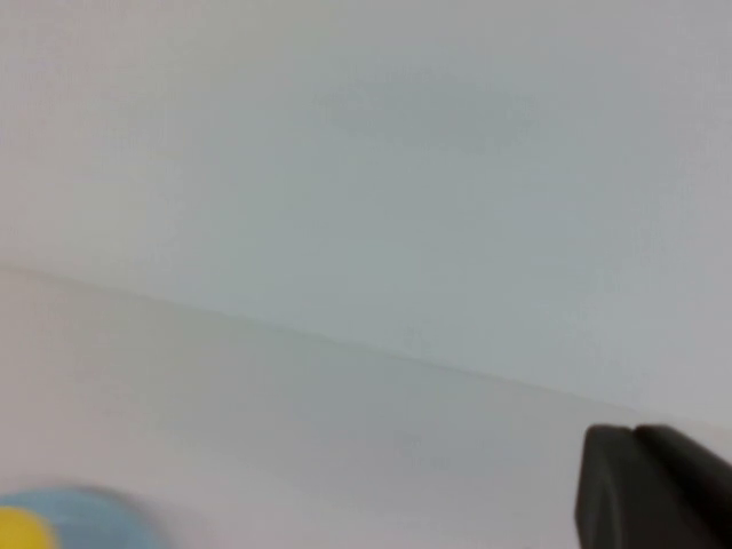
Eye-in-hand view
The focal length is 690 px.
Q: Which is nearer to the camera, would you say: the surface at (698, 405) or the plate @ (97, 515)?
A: The plate @ (97, 515)
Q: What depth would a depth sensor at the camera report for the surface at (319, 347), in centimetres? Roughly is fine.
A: 61 cm
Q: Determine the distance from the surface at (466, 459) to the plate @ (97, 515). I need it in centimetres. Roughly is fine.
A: 27 cm
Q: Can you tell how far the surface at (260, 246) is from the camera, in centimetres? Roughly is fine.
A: 59 cm
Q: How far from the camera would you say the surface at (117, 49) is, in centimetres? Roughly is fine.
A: 52 cm
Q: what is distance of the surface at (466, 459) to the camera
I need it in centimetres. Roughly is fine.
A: 53 cm
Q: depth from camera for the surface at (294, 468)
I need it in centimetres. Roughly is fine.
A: 52 cm
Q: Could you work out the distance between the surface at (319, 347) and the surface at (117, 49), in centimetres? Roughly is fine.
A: 29 cm
